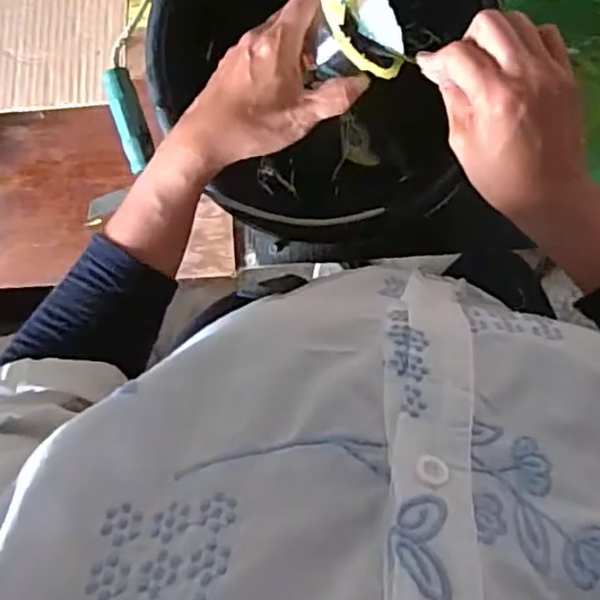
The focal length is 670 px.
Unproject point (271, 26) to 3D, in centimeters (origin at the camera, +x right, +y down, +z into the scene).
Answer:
(-1.8, -17.5, 40.0)

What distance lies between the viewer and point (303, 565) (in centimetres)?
21.7

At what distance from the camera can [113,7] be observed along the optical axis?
1.856ft

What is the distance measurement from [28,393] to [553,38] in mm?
357

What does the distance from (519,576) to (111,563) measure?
119mm

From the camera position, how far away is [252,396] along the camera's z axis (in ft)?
0.853

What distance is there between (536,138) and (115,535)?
0.287 meters

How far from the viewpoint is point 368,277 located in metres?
0.397

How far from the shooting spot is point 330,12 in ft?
1.283

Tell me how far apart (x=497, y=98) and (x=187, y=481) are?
0.253 meters

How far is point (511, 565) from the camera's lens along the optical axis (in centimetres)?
22.2

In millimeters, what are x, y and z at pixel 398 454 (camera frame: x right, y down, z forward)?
(33, 48, 246)

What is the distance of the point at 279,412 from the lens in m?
0.255

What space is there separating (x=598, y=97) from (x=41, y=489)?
25.14 inches

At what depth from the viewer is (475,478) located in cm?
24.5

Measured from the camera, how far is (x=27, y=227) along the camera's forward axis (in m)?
0.722

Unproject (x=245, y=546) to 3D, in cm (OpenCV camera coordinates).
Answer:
(-1.6, 6.8, 22.0)

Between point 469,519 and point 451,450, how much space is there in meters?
0.024
